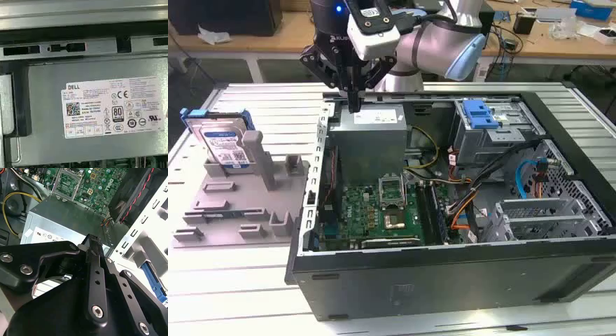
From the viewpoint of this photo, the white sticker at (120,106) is 22.2 cm away.
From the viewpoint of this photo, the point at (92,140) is 21.8 cm away.
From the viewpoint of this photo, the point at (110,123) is 22.0 cm away.
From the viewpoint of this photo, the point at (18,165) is 21.0 cm away.
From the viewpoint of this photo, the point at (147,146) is 22.1 cm away.
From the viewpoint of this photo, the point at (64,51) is 21.3 cm away.
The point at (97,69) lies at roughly 22.3 cm from the camera.
